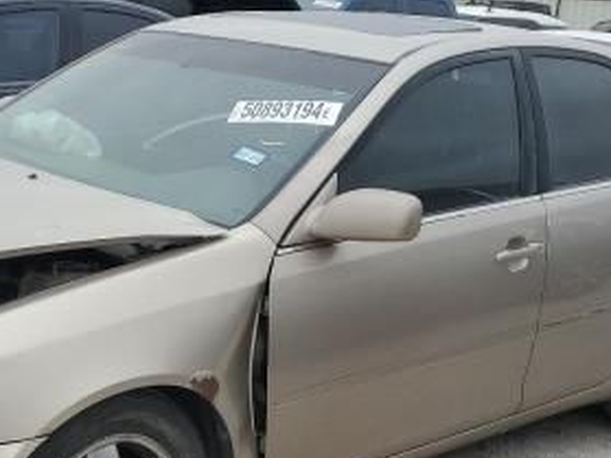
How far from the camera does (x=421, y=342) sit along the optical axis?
3.49 meters

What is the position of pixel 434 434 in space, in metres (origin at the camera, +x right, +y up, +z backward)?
(0.41, -0.65, -3.70)

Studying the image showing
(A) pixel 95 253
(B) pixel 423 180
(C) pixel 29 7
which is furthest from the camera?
(C) pixel 29 7

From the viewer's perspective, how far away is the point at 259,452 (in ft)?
10.2

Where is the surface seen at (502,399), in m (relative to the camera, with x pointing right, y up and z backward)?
(0.65, -0.57, -3.90)

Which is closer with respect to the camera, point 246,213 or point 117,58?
point 246,213

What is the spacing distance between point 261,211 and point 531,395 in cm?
137

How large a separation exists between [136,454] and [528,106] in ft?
6.19

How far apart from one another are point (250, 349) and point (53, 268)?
0.56 metres

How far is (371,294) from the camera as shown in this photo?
3312mm

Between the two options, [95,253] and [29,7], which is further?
[29,7]

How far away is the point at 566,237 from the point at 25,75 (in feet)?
11.4

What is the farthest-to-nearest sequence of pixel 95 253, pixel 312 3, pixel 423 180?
pixel 312 3
pixel 423 180
pixel 95 253

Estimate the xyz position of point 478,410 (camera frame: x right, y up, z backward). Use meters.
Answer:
(0.56, -0.59, -3.83)

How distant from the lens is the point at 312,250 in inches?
126

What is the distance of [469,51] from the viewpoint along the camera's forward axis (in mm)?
3869

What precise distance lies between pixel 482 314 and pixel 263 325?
2.95ft

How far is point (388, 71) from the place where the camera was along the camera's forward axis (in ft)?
11.8

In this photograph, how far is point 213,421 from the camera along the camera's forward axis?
3032 mm

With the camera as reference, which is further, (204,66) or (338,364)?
(204,66)

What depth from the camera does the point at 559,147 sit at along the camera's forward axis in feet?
13.4

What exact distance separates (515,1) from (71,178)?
117ft

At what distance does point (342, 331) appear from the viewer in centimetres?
324
